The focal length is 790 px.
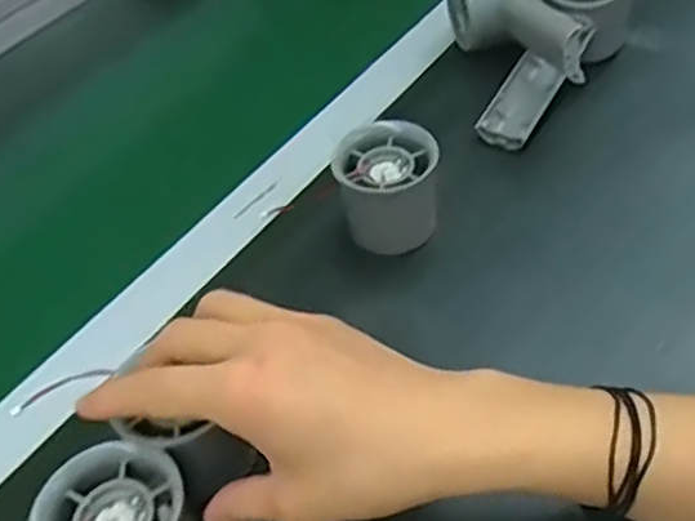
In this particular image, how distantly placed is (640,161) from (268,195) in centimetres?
22.7

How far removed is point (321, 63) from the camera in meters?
0.890

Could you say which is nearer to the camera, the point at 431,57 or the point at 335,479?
the point at 335,479

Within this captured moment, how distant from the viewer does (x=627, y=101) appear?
511 mm

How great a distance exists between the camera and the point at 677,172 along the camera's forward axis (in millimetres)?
465

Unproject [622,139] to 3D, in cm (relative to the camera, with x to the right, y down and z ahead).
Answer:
(17.1, -7.5, 48.2)

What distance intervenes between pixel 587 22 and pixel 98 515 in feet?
1.341

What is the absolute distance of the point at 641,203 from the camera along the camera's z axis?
0.452 meters

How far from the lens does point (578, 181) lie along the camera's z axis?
1.530 ft

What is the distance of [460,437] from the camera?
261mm

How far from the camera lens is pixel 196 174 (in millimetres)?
921

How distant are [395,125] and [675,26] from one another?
272 millimetres

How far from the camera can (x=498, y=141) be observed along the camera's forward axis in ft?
1.591

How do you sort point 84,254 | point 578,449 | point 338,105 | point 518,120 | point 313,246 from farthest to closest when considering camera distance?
point 84,254 > point 338,105 > point 518,120 > point 313,246 > point 578,449

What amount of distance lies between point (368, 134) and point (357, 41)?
47.1 cm

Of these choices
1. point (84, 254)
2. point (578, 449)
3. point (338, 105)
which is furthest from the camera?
point (84, 254)

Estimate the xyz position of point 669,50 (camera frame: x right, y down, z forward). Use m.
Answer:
(0.230, -0.149, 0.550)

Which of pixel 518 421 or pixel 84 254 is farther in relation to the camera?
pixel 84 254

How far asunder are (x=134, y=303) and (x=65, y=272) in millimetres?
458

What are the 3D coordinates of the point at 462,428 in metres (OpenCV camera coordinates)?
(0.038, 0.056, 0.261)

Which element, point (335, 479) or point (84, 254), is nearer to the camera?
point (335, 479)

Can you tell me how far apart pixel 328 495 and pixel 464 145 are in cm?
28.3

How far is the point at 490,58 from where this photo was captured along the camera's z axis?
536 millimetres
